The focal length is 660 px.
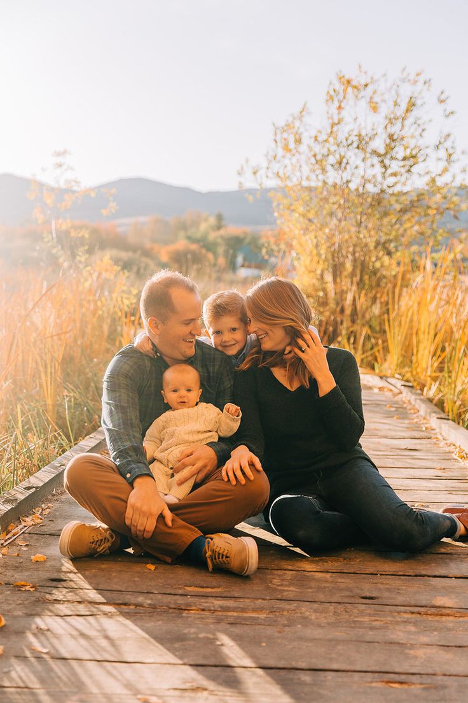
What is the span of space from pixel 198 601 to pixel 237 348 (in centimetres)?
137

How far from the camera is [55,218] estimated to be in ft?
25.1

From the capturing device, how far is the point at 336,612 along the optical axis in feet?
7.05

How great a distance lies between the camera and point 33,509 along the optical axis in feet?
10.1

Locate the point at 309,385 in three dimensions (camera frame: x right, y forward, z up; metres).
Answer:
(0.33, 2.86, -0.15)

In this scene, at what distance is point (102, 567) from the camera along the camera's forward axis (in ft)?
8.16

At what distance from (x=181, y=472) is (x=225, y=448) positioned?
0.75 feet

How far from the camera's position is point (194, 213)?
46.2 metres

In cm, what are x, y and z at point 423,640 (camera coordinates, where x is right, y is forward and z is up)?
(57, 197, -86)

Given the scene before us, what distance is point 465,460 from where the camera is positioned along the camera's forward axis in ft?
13.6

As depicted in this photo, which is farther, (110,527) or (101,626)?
(110,527)

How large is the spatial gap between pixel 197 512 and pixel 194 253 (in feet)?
74.6

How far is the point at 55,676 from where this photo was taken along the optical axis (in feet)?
5.69

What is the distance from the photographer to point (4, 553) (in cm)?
257

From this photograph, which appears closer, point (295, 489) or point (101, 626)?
point (101, 626)

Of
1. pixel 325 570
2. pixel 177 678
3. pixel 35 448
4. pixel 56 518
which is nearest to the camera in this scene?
pixel 177 678

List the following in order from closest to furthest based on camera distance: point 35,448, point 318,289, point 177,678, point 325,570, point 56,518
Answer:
point 177,678 → point 325,570 → point 56,518 → point 35,448 → point 318,289

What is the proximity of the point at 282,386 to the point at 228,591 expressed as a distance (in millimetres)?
941

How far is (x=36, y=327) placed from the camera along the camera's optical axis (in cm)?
493

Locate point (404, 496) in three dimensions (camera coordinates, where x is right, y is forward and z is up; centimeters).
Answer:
(89, 346, -76)

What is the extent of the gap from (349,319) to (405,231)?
1743 mm

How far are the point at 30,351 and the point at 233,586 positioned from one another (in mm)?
2838

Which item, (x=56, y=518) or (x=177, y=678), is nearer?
(x=177, y=678)
